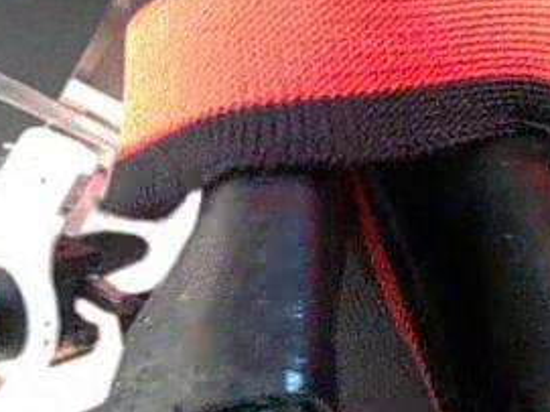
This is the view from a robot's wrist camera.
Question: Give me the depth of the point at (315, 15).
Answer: Somewhere near 81mm.

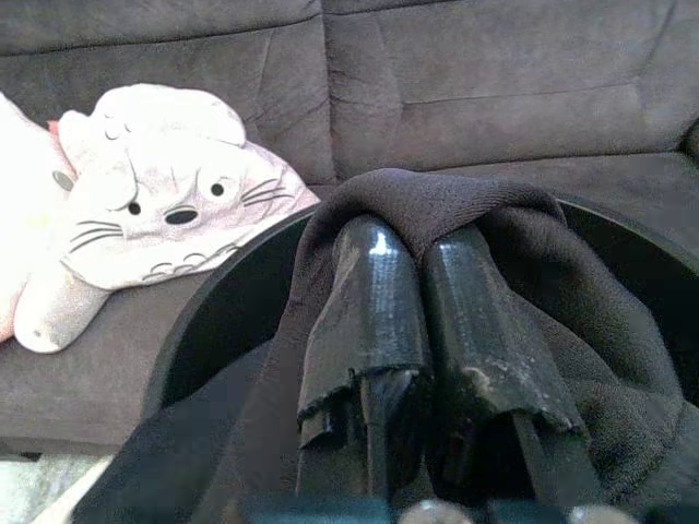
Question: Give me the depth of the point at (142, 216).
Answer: Somewhere near 632mm.

